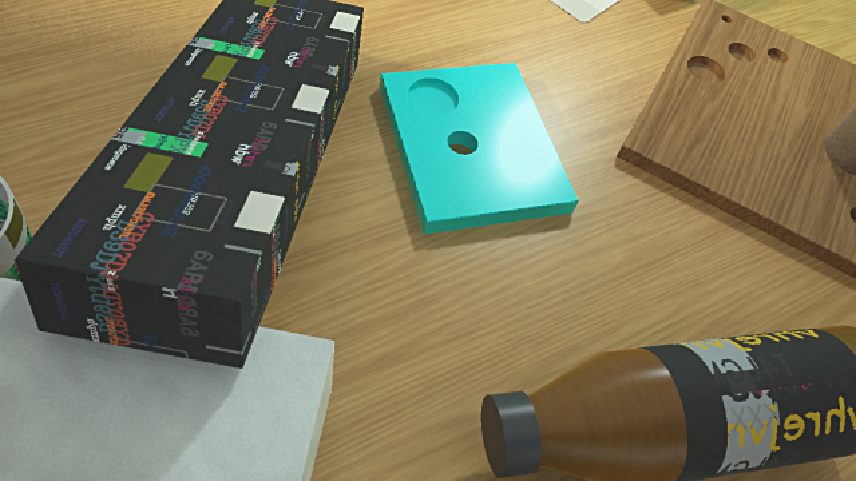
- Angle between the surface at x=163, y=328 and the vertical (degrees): 14 degrees
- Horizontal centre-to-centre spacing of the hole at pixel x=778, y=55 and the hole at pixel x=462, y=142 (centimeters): 23 centimeters
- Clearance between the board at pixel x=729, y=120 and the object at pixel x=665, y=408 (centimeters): 7 centimeters
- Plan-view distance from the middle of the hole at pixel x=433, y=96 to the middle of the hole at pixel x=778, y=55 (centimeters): 23 centimeters
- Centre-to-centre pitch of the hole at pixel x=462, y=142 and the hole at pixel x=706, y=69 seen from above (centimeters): 17 centimeters
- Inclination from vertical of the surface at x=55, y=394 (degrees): 90 degrees
